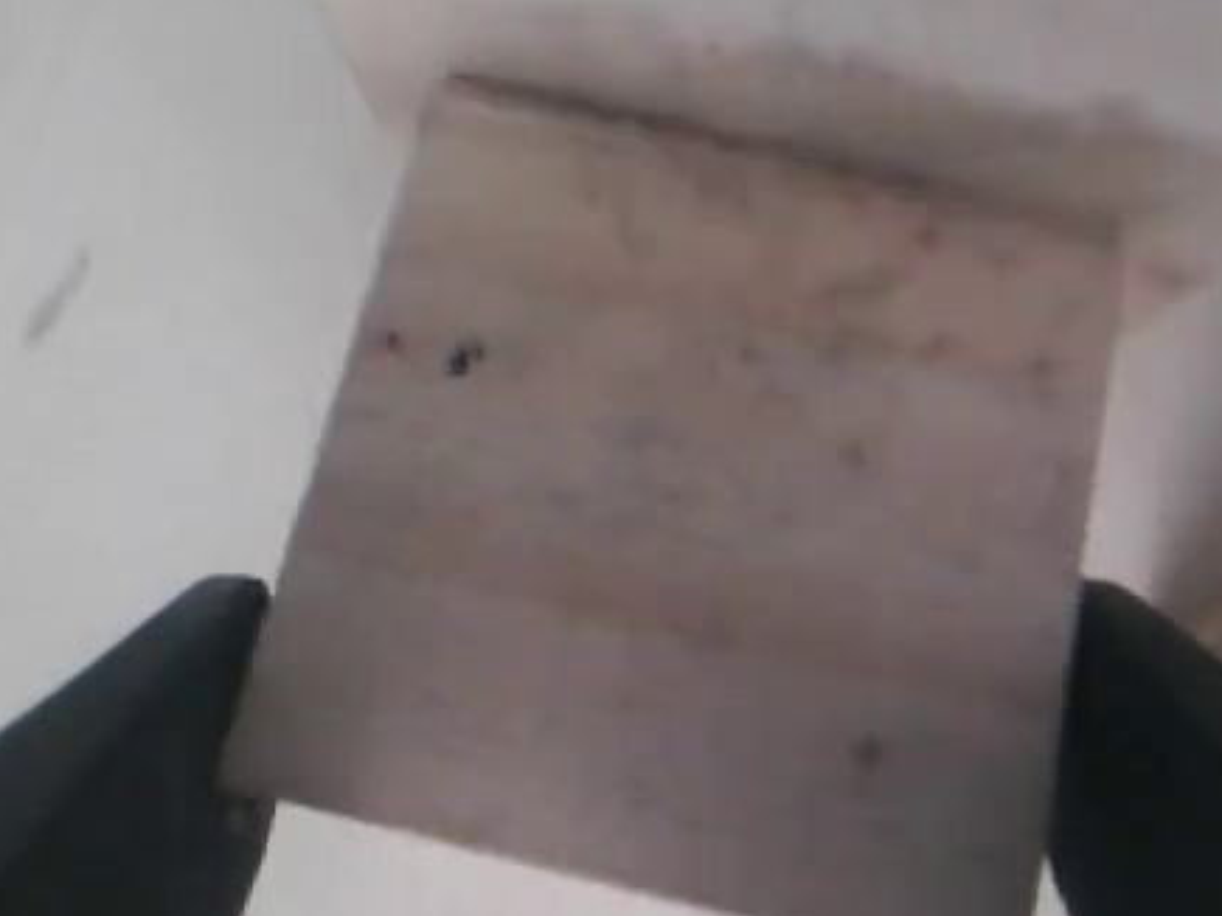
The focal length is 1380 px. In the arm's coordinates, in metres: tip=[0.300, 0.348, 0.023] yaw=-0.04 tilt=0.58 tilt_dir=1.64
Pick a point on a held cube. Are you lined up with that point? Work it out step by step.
Held cube: at (714, 490)
Where the gripper would land: (647, 659)
Gap right in the image ≈ 0.006 m
Gap up in the image ≈ 0.012 m
Image right, in the arm's axes = (cos(yaw), sin(yaw)) = (cos(-0.04), sin(-0.04)) = (0.999, -0.040)
Image up, in the arm's axes = (-sin(yaw), cos(yaw)) = (0.040, 0.999)
Move = gap right · image right + gap up · image up = 0.006 · (0.999, -0.040) + 0.012 · (0.040, 0.999) = (0.006, 0.012) m
Target = tip + move = (0.300, 0.348) + (0.006, 0.012) = (0.306, 0.360) m
Length of the move = √(0.006² + 0.012²) = 0.013 m
Lined up (within 0.02 m)? 0.013 < 0.02, so yes
